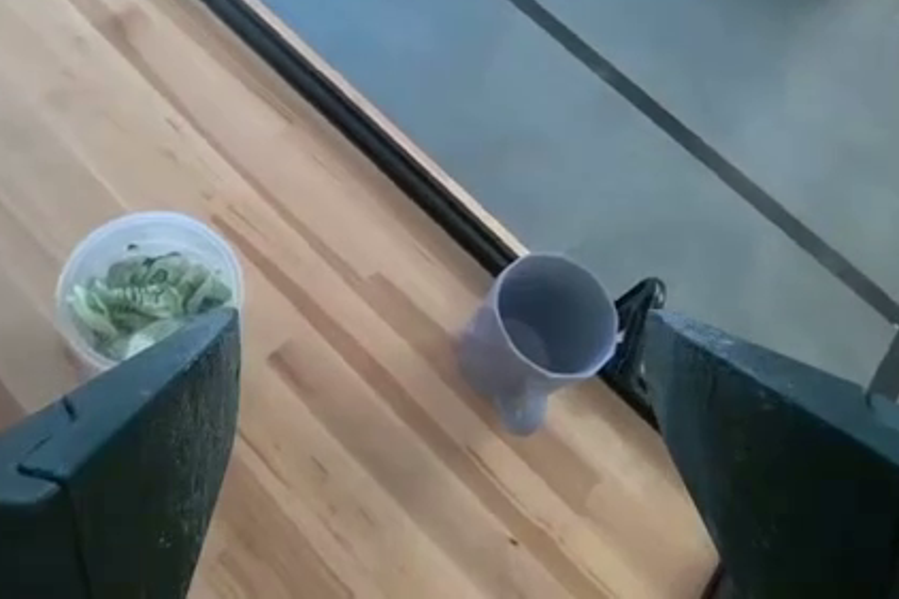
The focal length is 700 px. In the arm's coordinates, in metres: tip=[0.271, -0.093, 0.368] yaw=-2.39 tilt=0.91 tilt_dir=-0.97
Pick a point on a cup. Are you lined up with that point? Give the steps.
Cup: at (540, 335)
Spot straight below the gripper: (287, 555)
Error right in the image ≈ 0.170 m
Error up in the image ≈ 0.149 m
Image right, in the arm's axes = (cos(yaw), sin(yaw)) = (cos(-2.39), sin(-2.39)) = (-0.731, -0.683)
Image up, in the arm's axes = (-sin(yaw), cos(yaw)) = (0.683, -0.731)
Move = error right × image right + error up × image up = 0.170 × (-0.731, -0.683) + 0.149 × (0.683, -0.731) = (-0.023, -0.225) m
Target = tip + move = (0.271, -0.093) + (-0.023, -0.225) = (0.248, -0.318) m
Distance to move = √((-0.023)² + (-0.225)²) = 0.226 m
Lined up (within 0.02 m)? 0.226 ≥ 0.02, so no
